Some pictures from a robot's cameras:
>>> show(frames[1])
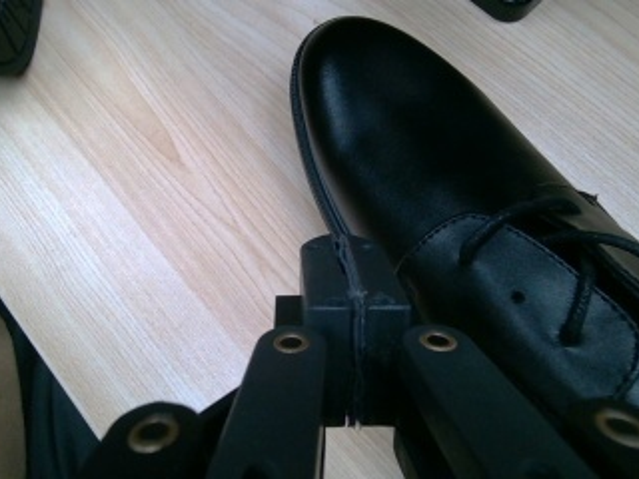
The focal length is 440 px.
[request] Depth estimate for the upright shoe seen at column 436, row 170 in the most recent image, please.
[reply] Depth: 15.4 centimetres.
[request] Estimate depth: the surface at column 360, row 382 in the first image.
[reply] 8.1 centimetres from the camera.
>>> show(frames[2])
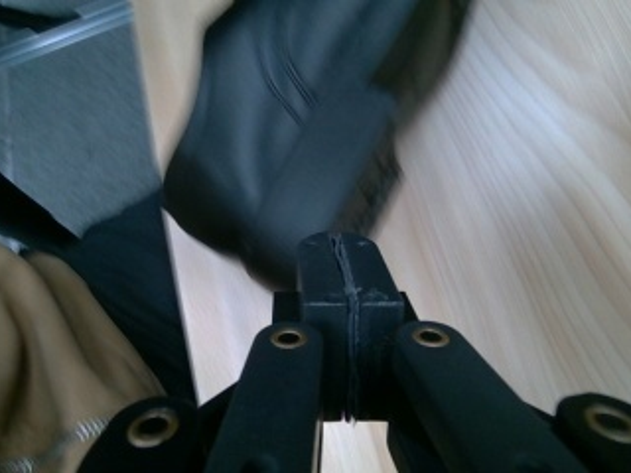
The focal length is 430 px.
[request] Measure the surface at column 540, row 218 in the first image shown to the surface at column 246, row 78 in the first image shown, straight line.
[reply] Just about 17.4 centimetres.
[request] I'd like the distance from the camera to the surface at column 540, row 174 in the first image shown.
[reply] About 15.3 centimetres from the camera.
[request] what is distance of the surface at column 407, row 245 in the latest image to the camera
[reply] About 23.0 centimetres from the camera.
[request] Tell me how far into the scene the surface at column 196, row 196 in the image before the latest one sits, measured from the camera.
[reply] About 23.0 centimetres from the camera.
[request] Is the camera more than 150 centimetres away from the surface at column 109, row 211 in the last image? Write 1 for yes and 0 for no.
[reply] 0
